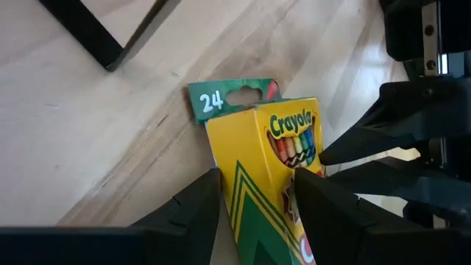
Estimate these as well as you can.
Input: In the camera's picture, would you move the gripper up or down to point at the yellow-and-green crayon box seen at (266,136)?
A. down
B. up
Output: B.
